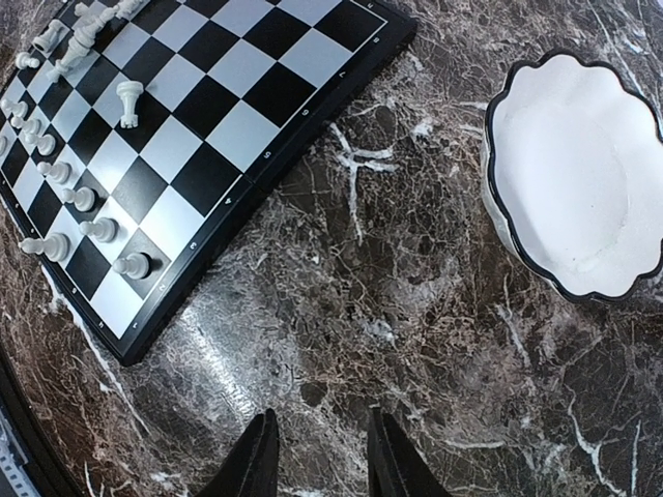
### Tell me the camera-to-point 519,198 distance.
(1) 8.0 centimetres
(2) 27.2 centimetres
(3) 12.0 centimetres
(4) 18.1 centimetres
4

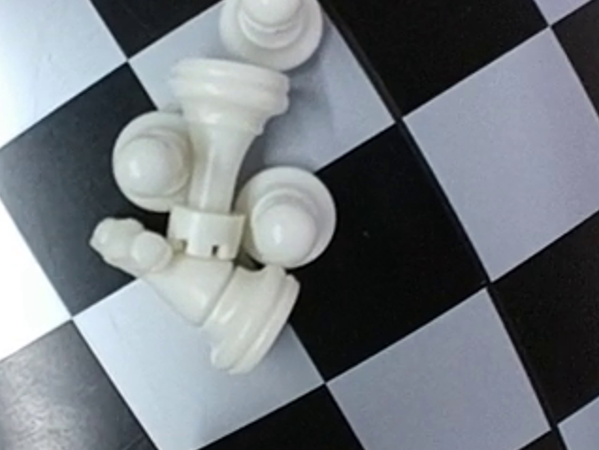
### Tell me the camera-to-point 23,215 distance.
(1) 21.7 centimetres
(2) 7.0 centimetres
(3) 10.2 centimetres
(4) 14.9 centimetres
3

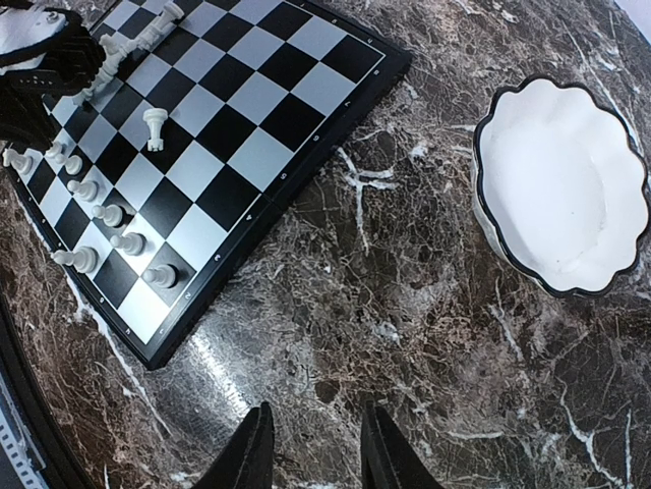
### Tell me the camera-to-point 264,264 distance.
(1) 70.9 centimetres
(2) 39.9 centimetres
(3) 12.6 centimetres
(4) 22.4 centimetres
4

